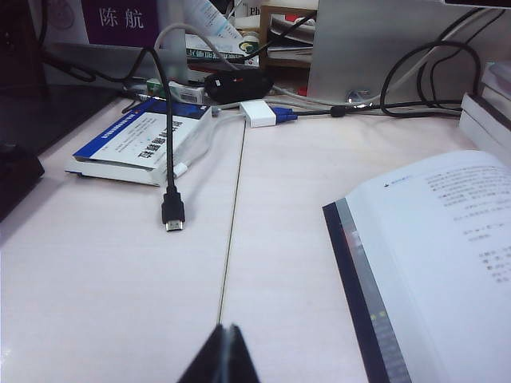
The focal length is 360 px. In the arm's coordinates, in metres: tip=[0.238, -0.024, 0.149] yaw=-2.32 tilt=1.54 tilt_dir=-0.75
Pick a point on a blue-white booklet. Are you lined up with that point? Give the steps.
Blue-white booklet: pixel (144, 144)
Where the gripper would land if it went straight down: below the image
Gap right in the image ≈ -0.122 m
Gap up in the image ≈ 0.313 m
Image right, in the arm's axes = (cos(yaw), sin(yaw)) = (cos(-2.32), sin(-2.32)) = (-0.681, -0.732)
Image up, in the arm's axes = (-sin(yaw), cos(yaw)) = (0.732, -0.681)
Move = gap right × image right + gap up × image up = -0.122 × (-0.681, -0.732) + 0.313 × (0.732, -0.681) = (0.312, -0.124) m
New position = tip + move = (0.238, -0.024) + (0.312, -0.124) = (0.550, -0.148) m
Length of the move = √(0.312² + (-0.124)²) = 0.336 m
Lined up (within 0.02 m)? 0.336 ≥ 0.02, so no
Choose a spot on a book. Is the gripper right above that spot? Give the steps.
Book: pixel (439, 240)
Where the gripper would land if it went straight down: below the image
Gap right in the image ≈ 0.141 m
Gap up in the image ≈ 0.150 m
Image right, in the arm's axes = (cos(yaw), sin(yaw)) = (cos(-2.32), sin(-2.32)) = (-0.681, -0.732)
Image up, in the arm's axes = (-sin(yaw), cos(yaw)) = (0.732, -0.681)
Move = gap right × image right + gap up × image up = 0.141 × (-0.681, -0.732) + 0.150 × (0.732, -0.681) = (0.014, -0.205) m
New position = tip + move = (0.238, -0.024) + (0.014, -0.205) = (0.252, -0.229) m
Length of the move = √(0.014² + (-0.205)²) = 0.205 m
Lined up (within 0.02 m)? 0.205 ≥ 0.02, so no
